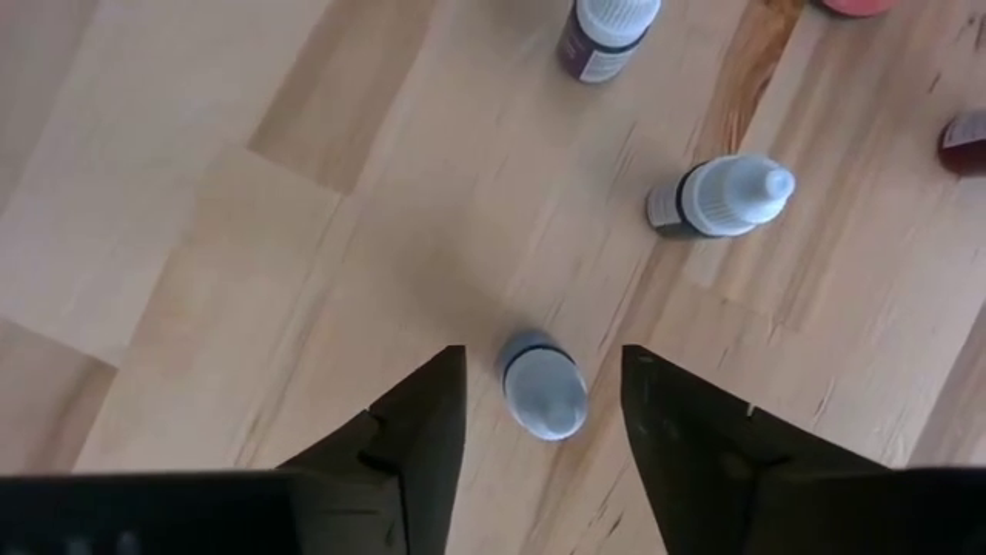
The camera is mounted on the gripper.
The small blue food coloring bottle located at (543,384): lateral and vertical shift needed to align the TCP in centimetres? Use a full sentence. The alignment correction needed for the small blue food coloring bottle located at (543,384) in the gripper's own frame is 0.2 cm left and 0.1 cm down.
